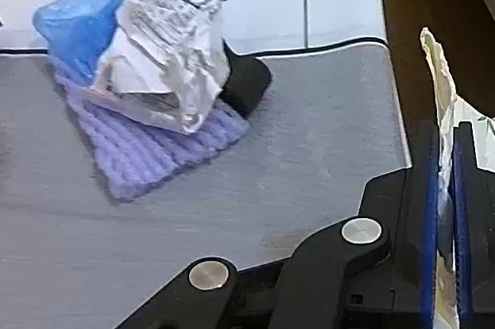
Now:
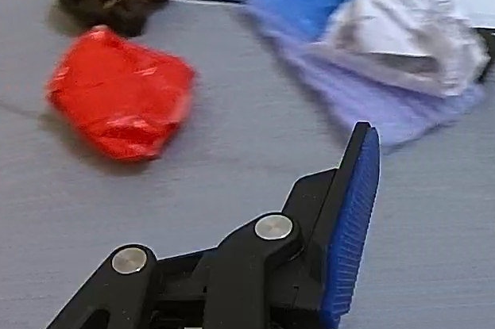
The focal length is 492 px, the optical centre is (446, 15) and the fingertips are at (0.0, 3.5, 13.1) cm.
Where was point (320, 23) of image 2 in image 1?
[93, 66]
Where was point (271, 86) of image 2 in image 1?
[58, 133]
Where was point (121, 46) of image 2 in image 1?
out of view
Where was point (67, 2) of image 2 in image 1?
out of view
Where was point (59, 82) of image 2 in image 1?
out of view
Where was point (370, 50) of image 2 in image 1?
[124, 90]
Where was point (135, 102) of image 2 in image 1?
out of view
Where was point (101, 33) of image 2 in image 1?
out of view
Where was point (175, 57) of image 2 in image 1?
out of view
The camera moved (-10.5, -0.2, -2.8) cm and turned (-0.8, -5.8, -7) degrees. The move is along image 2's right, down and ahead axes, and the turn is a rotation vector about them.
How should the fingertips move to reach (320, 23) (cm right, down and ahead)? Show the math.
Same point in image 1: (93, 66)
Lens distortion: too large to triangulate
Depth by eye: about 26.7 cm
Right of the camera: about -7.0 cm
Down from the camera: about 0.4 cm
From the fingertips = (right, down, depth) - fingertips = (-7.0, 0.4, 26.7) - (0.0, 3.5, 13.1) = (-7.0, -3.1, 13.6) cm
If I closed now, would that point be between the fingertips? no
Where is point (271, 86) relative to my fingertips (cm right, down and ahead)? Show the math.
Same point in image 1: (58, 133)
Lens distortion: too large to triangulate
Depth by eye: about 25.0 cm
Right of the camera: about -9.4 cm
Down from the camera: about 3.8 cm
From the fingertips = (right, down, depth) - fingertips = (-9.4, 3.8, 25.0) - (0.0, 3.5, 13.1) = (-9.4, 0.3, 11.9) cm
If I closed now, would that point be between the fingertips? no
